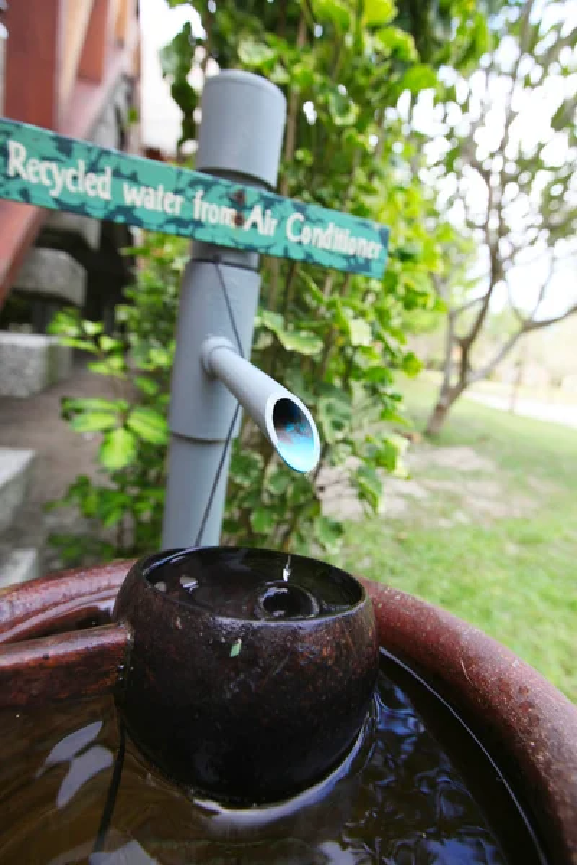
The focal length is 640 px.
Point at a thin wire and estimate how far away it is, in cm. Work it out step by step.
Position in the image: (235, 411)
Edge pixels: (198, 544), (218, 261)
Size in the image = √((218 - 198)² + (544 - 261)²) = 284 px
Real size ≈ 23.2 cm
Distance = focal length × real size / size in the image = 640 × 23.2 / 284 = 52.3 cm
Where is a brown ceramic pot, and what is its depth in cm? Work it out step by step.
Position in the image: (244, 669)
Edge pixels: (117, 600), (357, 730)
Size in the image = √((357 - 117)² + (730 - 600)²) = 273 px
Real size ≈ 14.6 cm
Distance = focal length × real size / size in the image = 640 × 14.6 / 273 = 34.2 cm
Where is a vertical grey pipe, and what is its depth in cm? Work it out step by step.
Position in the image: (205, 309)
Edge pixels: (183, 542), (248, 75)
Size in the image = √((248 - 183)² + (542 - 75)²) = 472 px
Real size ≈ 41.7 cm
Distance = focal length × real size / size in the image = 640 × 41.7 / 472 = 56.5 cm
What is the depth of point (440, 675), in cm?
42.9
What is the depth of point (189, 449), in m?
0.589
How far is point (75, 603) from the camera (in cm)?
44.0
